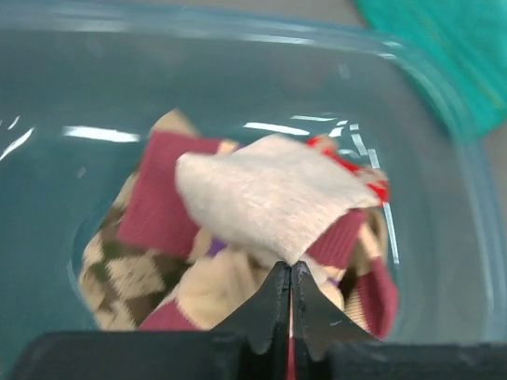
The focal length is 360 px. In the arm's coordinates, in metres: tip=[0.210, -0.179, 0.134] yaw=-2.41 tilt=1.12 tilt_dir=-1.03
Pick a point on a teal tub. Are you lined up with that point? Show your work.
Teal tub: pixel (98, 84)
Going straight down, the gripper lands at: (233, 284)
Offset right in the image ≈ -0.096 m
Offset up in the image ≈ 0.118 m
Image right, in the arm's axes = (cos(yaw), sin(yaw)) = (cos(-2.41), sin(-2.41)) = (-0.744, -0.668)
Image up, in the arm's axes = (-sin(yaw), cos(yaw)) = (0.668, -0.744)
Move = offset right * image right + offset up * image up = -0.096 * (-0.744, -0.668) + 0.118 * (0.668, -0.744) = (0.150, -0.024) m
Goal = tip + move = (0.210, -0.179) + (0.150, -0.024) = (0.360, -0.203) m
Length of the move = sqrt(0.150^2 + (-0.024)^2) = 0.152 m
Lined up (within 0.02 m)? 0.152 >= 0.02, so no
